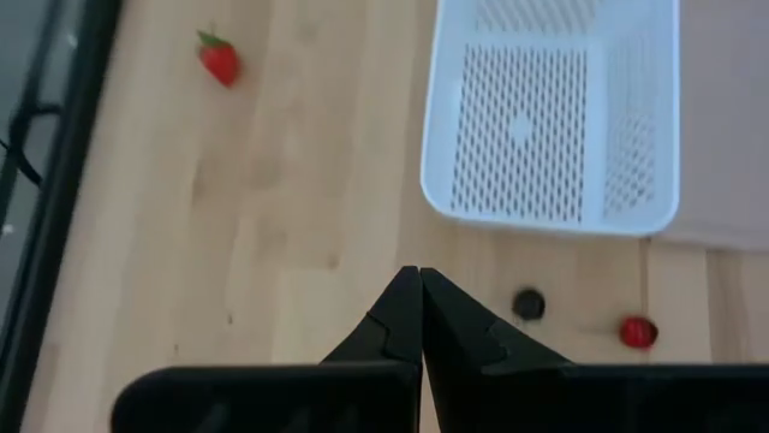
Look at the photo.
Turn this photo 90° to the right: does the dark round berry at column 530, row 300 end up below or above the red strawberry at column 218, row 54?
Below.
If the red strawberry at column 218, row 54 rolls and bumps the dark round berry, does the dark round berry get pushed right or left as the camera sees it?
Right.
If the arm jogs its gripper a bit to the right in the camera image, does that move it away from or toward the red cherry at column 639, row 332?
Toward.
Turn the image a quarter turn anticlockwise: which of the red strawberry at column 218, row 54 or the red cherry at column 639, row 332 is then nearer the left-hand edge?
The red strawberry.
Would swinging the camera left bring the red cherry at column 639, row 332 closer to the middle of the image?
No.
